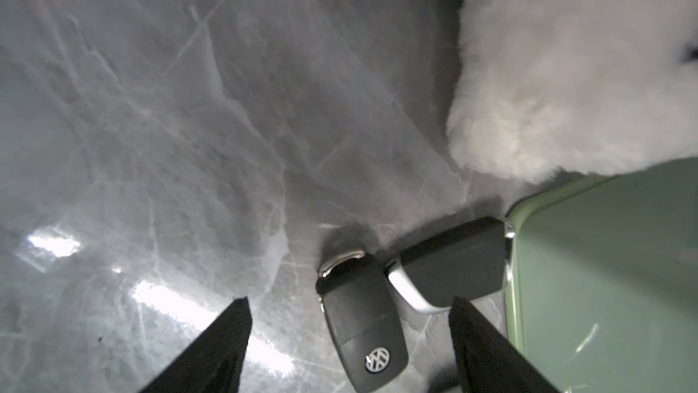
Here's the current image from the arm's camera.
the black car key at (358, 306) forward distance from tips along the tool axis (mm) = 15
